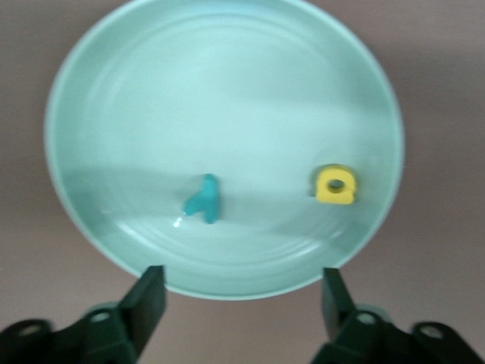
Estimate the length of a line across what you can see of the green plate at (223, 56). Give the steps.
True size: about 19.5 cm
Opposite edges: (44, 141), (404, 141)
Size in pixels = 404 - 44 = 360 px
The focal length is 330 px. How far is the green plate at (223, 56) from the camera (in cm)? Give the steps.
Depth = focal length * true size / size in pixels = 330 * 19.5 / 360 = 17.9 cm
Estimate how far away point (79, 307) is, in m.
0.266
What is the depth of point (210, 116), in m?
0.195
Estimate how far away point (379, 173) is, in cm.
19.9
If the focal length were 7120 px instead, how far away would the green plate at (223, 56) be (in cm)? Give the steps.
Depth = focal length * true size / size in pixels = 7120 * 19.5 / 360 = 385.7 cm
